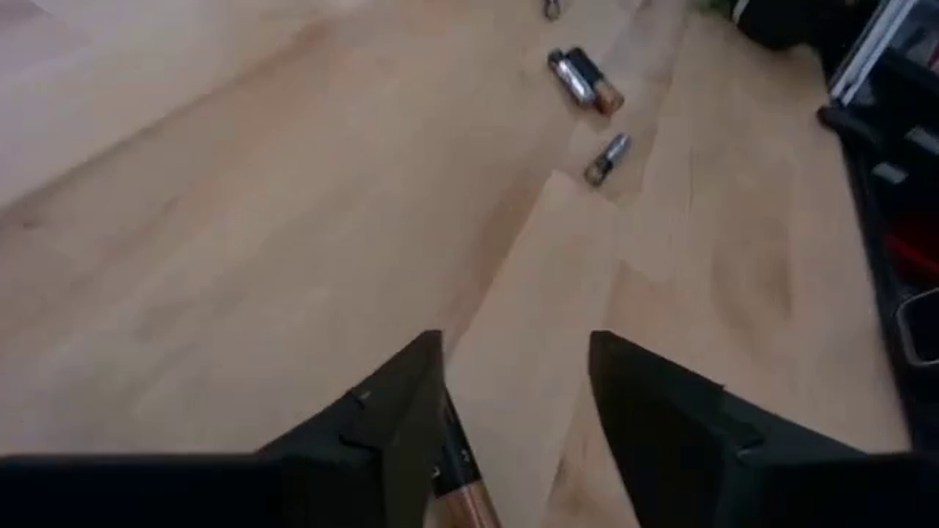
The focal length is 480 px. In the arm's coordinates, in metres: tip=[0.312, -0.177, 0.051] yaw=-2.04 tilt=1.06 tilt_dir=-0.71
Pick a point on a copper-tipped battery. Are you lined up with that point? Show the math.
Copper-tipped battery: pixel (458, 492)
Going straight down, the gripper lands at: (451, 413)
Gap right in the picture ≈ 0.002 m
Gap up in the picture ≈ -0.021 m
Picture right, in the arm's axes = (cos(yaw), sin(yaw)) = (cos(-2.04), sin(-2.04)) = (-0.452, -0.892)
Picture up, in the arm's axes = (-sin(yaw), cos(yaw)) = (0.892, -0.452)
Move = gap right × picture right + gap up × picture up = 0.002 × (-0.452, -0.892) + (-0.021) × (0.892, -0.452) = (-0.020, 0.008) m
Target = tip + move = (0.312, -0.177) + (-0.020, 0.008) = (0.292, -0.169) m
Distance to move = √((-0.020)² + 0.008²) = 0.022 m
Lined up (within 0.02 m)? 0.022 ≥ 0.02, so no
